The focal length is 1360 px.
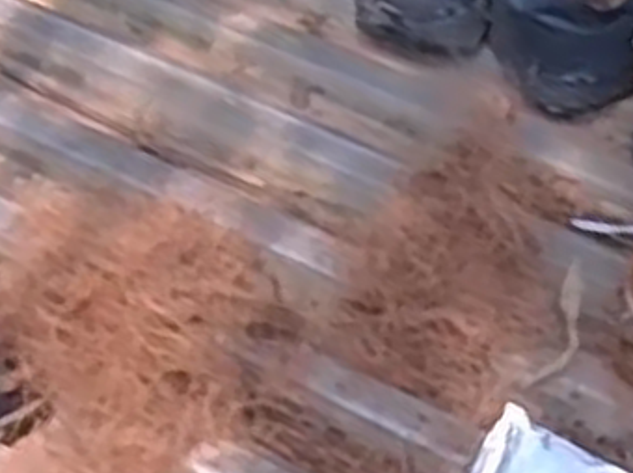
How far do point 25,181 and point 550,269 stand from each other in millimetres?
384

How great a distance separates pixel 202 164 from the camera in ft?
3.353

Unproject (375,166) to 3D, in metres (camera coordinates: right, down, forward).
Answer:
(0.041, -0.049, 0.949)

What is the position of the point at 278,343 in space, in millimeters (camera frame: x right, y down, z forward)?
(-23, 65, 851)

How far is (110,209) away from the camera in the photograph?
36.51 inches

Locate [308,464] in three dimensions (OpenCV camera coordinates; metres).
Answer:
(-0.004, 0.136, 0.835)

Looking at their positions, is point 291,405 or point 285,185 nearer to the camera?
point 291,405

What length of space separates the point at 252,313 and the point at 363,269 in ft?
0.249

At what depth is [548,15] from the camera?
936 millimetres

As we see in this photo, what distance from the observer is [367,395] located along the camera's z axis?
0.855 m

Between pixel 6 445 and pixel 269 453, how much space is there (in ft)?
0.529

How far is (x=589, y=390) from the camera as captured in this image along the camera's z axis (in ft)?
2.841

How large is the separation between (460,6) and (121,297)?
0.344 m

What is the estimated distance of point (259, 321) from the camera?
850 mm

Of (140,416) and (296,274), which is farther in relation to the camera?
(296,274)

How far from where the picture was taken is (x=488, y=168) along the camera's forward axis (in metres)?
0.892

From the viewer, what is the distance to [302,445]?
0.839 meters

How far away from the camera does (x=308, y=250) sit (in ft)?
3.049

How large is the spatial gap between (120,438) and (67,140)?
27.2 centimetres

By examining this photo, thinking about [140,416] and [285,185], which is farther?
[285,185]

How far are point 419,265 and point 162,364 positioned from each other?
6.64 inches
